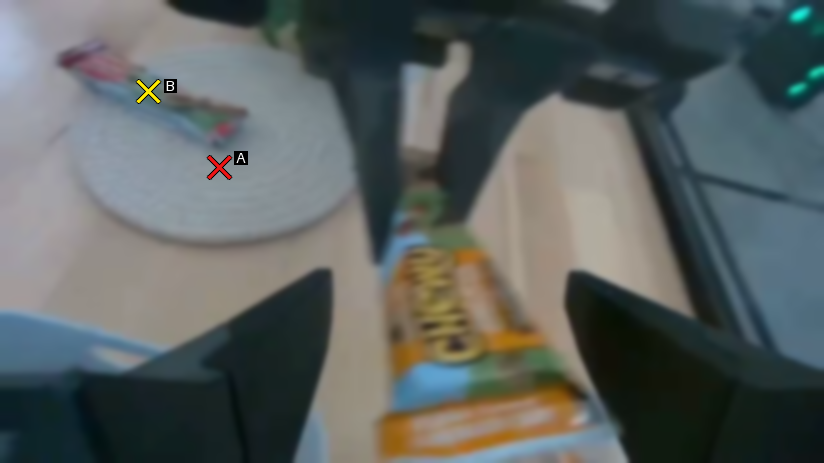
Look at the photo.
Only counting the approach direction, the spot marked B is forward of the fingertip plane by 20.9 cm.
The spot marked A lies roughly 23.4 cm from the fingertips.
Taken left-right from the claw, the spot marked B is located 19.4 cm left.
